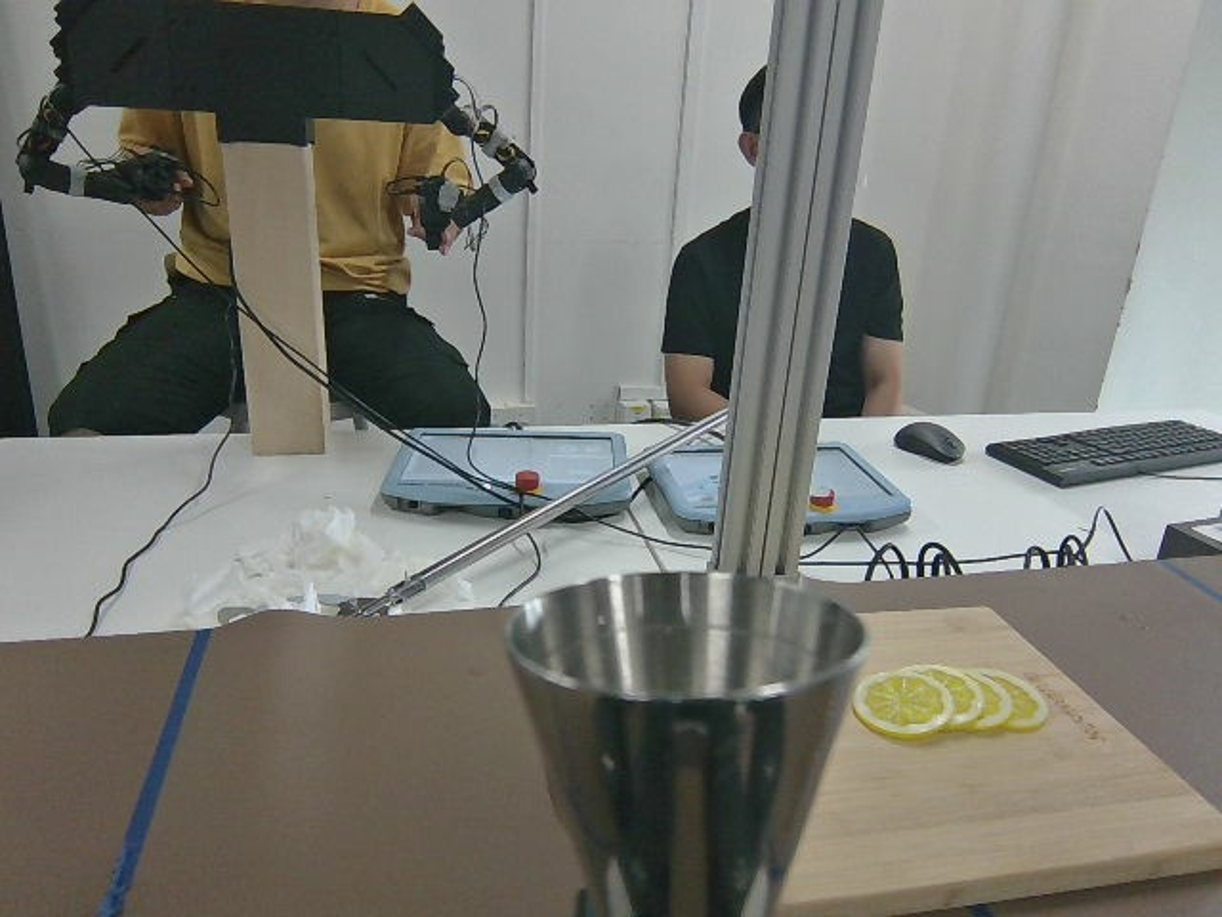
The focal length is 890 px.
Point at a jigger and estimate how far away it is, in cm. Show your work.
Pixel: (676, 830)
Opposite edges: (541, 745), (829, 745)
Apparent span = 829 - 541 = 288 px
Physical span: about 7.9 cm
Depth = focal length * physical span / apparent span = 890 * 7.9 / 288 = 24.4 cm
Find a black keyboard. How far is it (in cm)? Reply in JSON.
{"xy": [1066, 459], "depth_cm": 128.9}
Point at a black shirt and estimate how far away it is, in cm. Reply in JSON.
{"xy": [707, 277], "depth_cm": 168.6}
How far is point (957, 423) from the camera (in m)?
1.478
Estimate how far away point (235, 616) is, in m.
0.783
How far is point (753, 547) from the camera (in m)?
0.660
